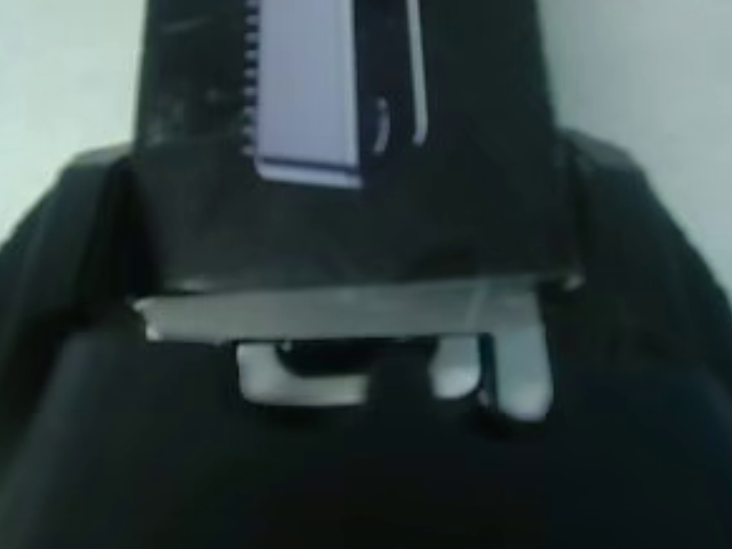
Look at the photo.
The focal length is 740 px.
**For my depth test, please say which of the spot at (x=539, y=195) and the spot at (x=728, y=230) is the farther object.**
The spot at (x=728, y=230)

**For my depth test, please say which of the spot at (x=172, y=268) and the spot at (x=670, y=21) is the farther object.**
The spot at (x=670, y=21)

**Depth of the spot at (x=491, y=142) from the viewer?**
Approx. 95 mm

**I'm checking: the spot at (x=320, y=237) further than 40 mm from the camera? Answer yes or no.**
Yes

